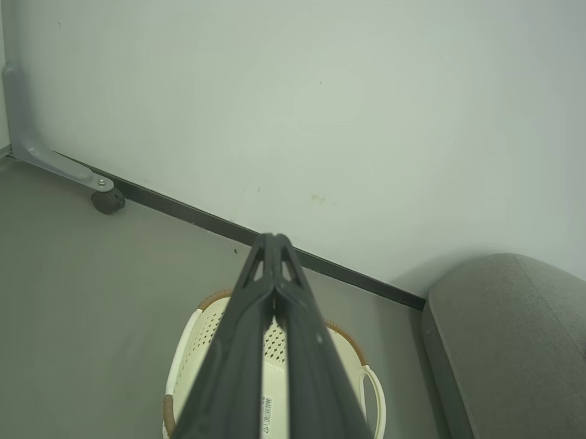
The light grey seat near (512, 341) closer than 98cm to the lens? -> Yep
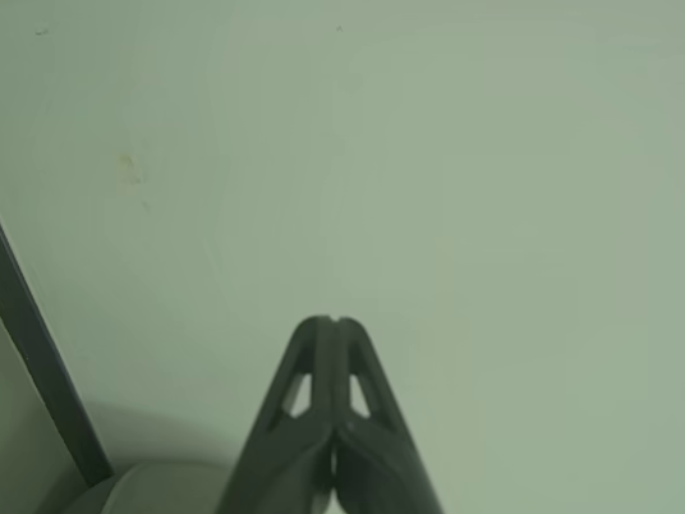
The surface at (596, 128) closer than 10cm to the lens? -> Nope
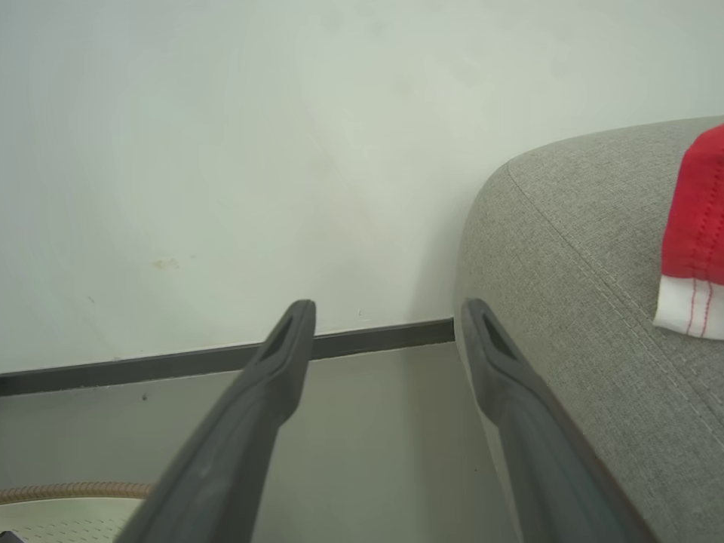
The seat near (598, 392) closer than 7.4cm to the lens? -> Nope
